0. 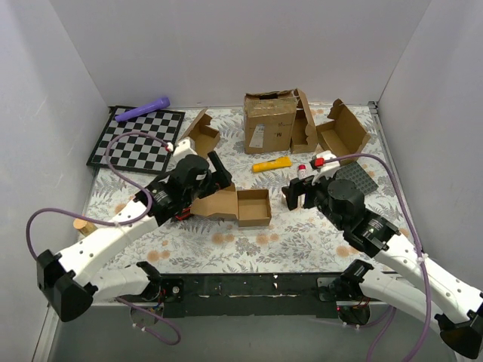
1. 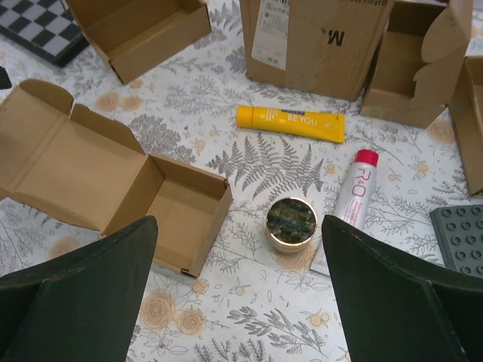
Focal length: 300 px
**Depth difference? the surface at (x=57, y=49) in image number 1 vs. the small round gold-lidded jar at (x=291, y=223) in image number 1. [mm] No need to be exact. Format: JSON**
{"answer_mm": 180}

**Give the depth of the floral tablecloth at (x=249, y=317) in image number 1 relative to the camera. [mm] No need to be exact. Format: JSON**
{"answer_mm": 329}

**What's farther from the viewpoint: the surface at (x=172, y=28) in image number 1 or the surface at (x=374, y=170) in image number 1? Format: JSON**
{"answer": "surface at (x=172, y=28) in image number 1"}

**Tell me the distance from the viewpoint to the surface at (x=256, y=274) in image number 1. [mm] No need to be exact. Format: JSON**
{"answer_mm": 346}

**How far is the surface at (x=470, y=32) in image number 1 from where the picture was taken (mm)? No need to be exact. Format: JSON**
{"answer_mm": 286}

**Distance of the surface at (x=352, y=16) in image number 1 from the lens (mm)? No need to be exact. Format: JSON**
{"answer_mm": 313}

